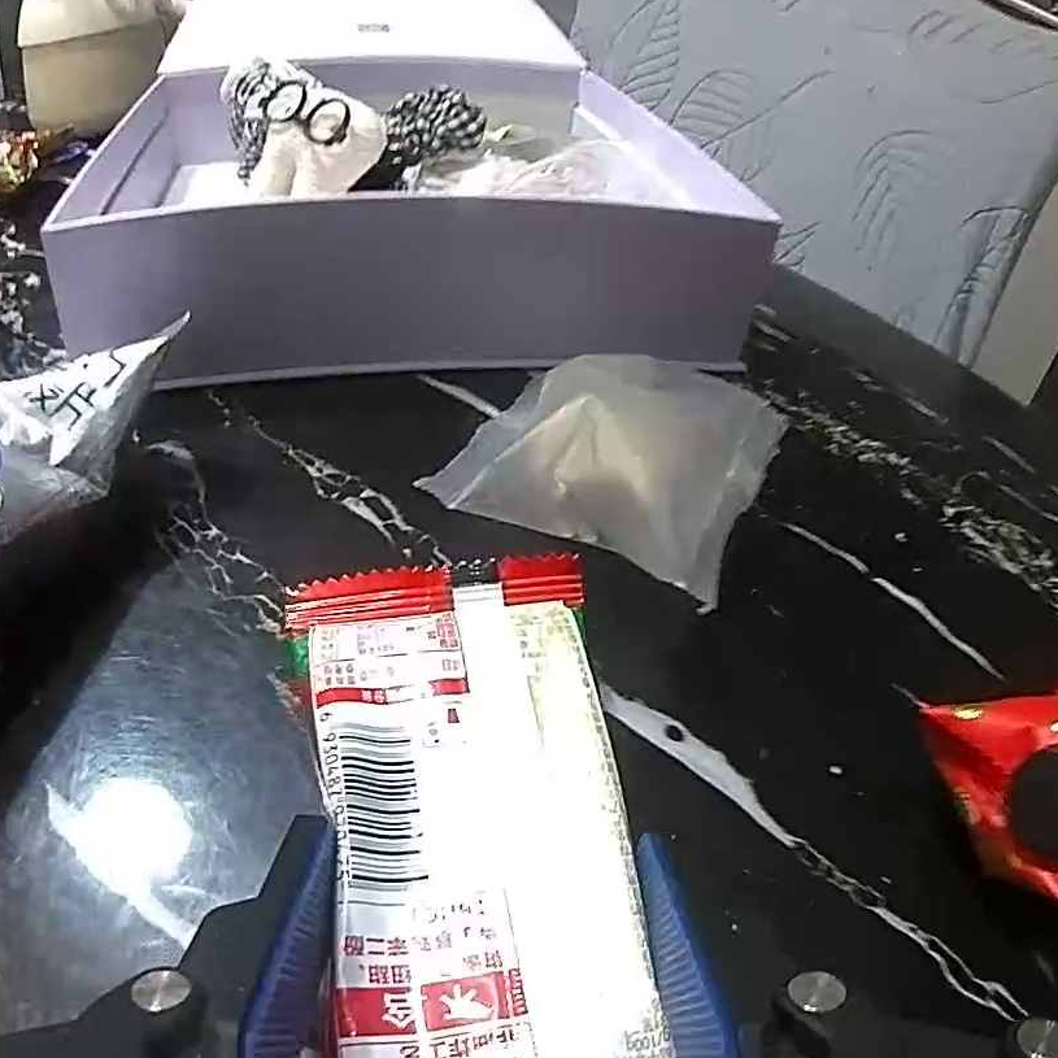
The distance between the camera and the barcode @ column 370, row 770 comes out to 12.7 cm.
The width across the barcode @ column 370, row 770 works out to 1.4 cm.
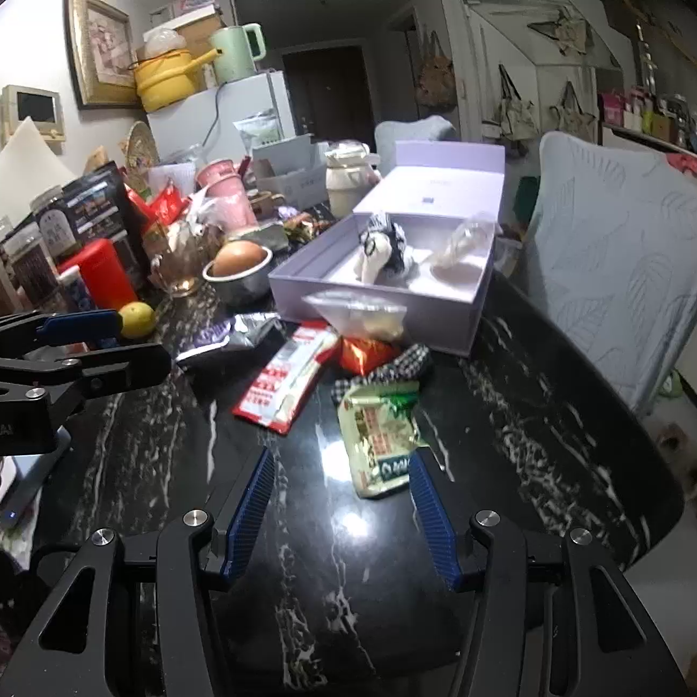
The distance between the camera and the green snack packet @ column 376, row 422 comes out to 23.1 cm.
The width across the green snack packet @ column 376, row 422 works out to 5.2 cm.
